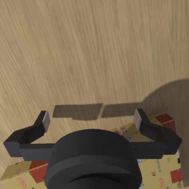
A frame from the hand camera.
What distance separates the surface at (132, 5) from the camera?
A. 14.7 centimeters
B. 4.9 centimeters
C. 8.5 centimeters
A
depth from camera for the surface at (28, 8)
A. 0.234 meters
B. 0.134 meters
B
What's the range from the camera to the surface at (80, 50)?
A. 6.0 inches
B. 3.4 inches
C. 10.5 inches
A
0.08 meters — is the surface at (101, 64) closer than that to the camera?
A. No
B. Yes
A
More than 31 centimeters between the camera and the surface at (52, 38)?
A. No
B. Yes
A
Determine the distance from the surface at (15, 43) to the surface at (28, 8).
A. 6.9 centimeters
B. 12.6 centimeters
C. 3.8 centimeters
C
